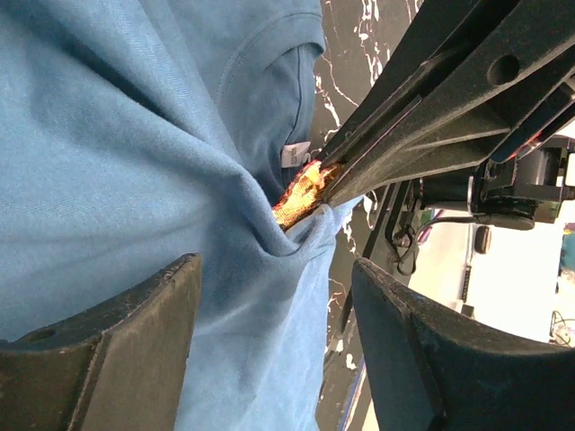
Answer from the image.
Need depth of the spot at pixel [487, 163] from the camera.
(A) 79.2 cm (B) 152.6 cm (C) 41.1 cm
C
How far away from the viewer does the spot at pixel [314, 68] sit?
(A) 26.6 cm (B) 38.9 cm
A
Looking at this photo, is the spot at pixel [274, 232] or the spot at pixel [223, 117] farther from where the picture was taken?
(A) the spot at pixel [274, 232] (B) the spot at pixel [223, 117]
B
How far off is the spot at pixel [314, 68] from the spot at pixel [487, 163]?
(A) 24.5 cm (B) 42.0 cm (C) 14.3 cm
A
